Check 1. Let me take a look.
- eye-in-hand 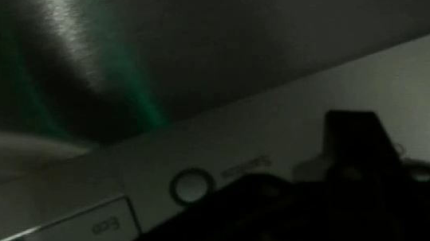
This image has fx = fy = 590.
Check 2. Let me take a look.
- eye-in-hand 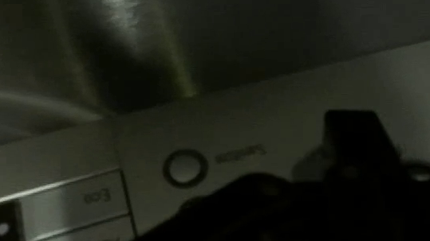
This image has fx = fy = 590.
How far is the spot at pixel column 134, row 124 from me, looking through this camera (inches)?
7.3

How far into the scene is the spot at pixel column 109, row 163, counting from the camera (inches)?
7.0

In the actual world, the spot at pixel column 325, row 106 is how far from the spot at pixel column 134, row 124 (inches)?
2.4

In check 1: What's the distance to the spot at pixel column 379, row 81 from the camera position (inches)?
7.8

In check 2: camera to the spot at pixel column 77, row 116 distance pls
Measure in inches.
8.3

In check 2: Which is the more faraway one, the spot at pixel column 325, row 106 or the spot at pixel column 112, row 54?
spot at pixel column 112, row 54

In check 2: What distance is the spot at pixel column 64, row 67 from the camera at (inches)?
8.8

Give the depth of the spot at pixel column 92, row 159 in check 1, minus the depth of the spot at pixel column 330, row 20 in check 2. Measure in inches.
-2.0

